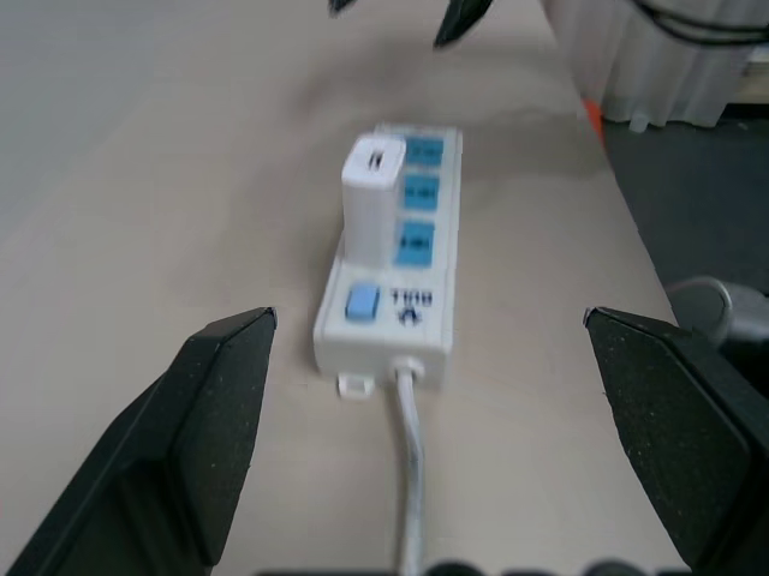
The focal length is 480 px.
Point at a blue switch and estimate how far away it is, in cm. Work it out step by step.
Position in the image: (364, 293)
Edges: (347, 299), (377, 305)
Span in the image = √((377 - 347)² + (305 - 299)²) = 31 px
Physical span ≈ 1.2 cm
Depth = focal length · physical span / span in the image = 480 · 1.2 / 31 = 18.6 cm
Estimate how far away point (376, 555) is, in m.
0.166
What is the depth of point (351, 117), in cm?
37.0
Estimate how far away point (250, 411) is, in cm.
8.6
